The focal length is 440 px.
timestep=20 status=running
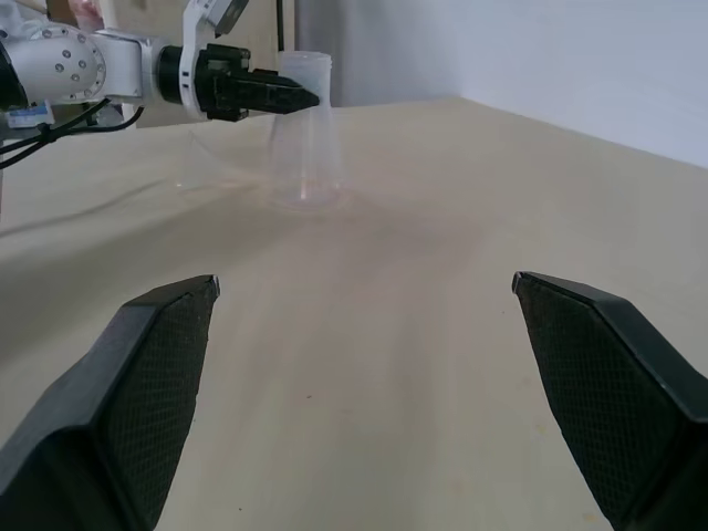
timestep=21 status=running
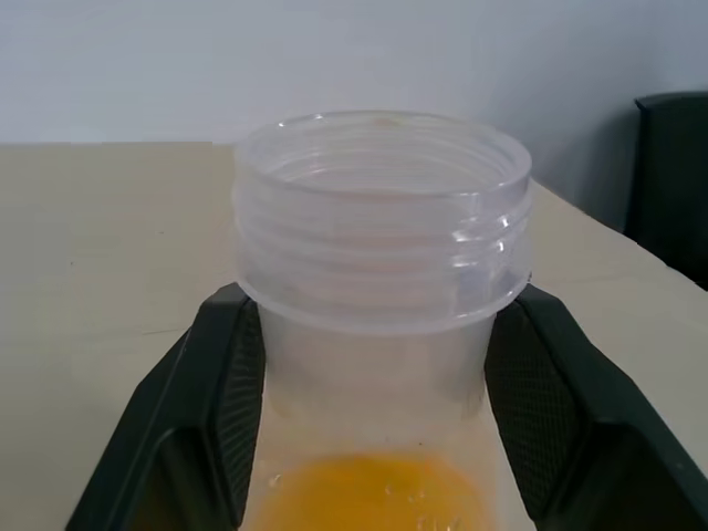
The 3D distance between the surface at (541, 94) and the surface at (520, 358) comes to 85 cm.
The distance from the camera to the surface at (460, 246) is 7 cm.
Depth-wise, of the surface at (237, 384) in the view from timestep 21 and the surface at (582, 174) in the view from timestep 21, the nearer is the surface at (237, 384) in the view from timestep 21.
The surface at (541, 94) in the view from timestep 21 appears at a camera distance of 79 cm.
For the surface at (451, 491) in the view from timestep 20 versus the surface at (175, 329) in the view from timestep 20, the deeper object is the surface at (451, 491) in the view from timestep 20.
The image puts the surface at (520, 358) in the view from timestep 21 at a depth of 7 cm.
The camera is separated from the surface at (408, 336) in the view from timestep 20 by 26 cm.
